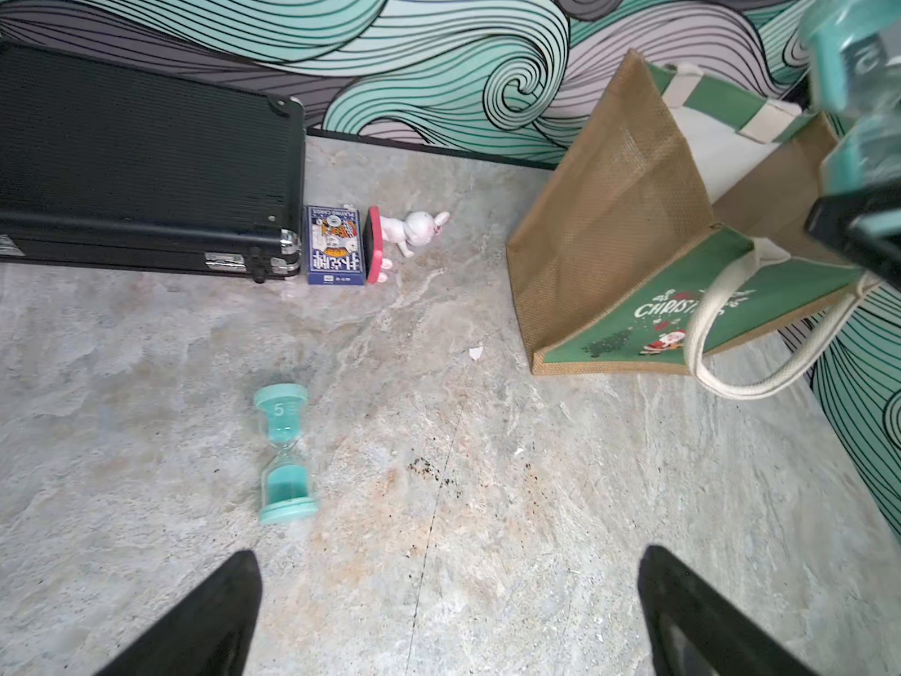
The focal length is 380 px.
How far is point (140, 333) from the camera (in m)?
0.339
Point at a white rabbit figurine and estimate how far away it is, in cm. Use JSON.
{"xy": [413, 231], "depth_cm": 43.9}
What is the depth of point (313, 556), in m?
0.308
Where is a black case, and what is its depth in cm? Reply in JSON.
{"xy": [93, 163], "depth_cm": 32.8}
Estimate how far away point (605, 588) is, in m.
0.366
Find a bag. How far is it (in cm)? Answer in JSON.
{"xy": [649, 278], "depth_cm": 30.5}
